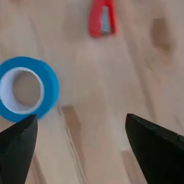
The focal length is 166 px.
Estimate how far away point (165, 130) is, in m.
0.080
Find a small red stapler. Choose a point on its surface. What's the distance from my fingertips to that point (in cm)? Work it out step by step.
Where the fingertips would meet: pixel (83, 120), depth ≈ 10.9 cm
Small red stapler: pixel (101, 23), depth ≈ 14.5 cm
Ahead = object depth - fingertip depth = 14.5 - 10.9 = 3.6 cm
Right of the fingertips ≈ 1.9 cm
Down from the fingertips ≈ -7.9 cm
Distance = √(ahead² + right² + down²) = √(3.6² + 1.9² + (-7.9)²) = 8.9 cm
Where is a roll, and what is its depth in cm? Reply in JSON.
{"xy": [25, 89], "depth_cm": 17.8}
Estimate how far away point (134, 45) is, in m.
0.158
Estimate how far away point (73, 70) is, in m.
0.169
